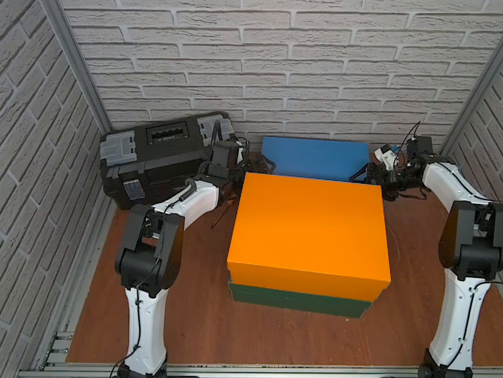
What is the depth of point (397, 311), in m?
0.90
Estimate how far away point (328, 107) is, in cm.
113.8
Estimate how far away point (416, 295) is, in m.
0.91
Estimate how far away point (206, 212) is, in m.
0.73
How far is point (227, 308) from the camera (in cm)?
88.4
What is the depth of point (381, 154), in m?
0.98
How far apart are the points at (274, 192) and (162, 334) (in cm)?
38.7
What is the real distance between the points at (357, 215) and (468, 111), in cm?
61.9
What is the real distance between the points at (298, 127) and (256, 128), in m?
0.15
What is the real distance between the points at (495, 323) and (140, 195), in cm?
100.6
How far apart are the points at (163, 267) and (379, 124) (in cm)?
90.4
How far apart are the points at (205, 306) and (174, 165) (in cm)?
39.0
